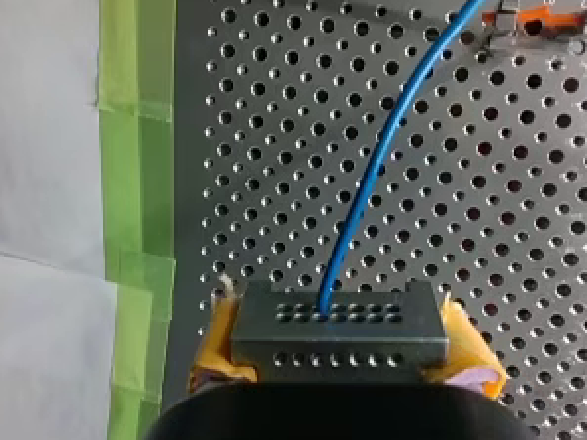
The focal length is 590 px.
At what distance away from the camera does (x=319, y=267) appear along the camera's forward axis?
0.393 metres

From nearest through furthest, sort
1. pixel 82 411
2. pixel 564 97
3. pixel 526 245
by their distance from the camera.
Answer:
1. pixel 564 97
2. pixel 526 245
3. pixel 82 411

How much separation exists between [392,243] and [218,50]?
160mm

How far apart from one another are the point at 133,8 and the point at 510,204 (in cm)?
25.9

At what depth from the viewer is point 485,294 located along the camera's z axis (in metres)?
0.367

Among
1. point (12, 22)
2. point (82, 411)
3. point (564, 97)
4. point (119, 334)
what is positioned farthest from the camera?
point (82, 411)

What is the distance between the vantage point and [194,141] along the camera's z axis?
0.388 meters

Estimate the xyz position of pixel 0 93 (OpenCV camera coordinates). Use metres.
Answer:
(-0.195, -0.084, 0.414)

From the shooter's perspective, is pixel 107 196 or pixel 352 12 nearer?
pixel 352 12

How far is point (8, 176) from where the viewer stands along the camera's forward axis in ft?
1.410

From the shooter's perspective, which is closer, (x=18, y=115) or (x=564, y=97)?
(x=564, y=97)

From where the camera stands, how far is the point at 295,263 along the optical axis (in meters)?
0.396

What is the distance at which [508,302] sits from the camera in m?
0.366

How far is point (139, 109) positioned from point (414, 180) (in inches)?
7.13

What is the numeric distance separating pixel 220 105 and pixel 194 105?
0.017 meters

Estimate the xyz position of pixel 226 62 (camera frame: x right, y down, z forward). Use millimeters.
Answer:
(-41, -97, 370)

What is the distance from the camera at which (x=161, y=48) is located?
37.8 centimetres

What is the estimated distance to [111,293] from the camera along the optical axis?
43.2cm

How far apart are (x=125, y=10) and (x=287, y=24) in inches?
4.04

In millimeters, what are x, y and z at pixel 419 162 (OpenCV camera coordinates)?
(77, -35, 357)

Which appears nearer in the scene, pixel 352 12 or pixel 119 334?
pixel 352 12

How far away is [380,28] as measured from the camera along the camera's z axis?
344 mm

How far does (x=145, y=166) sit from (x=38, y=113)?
3.16 inches
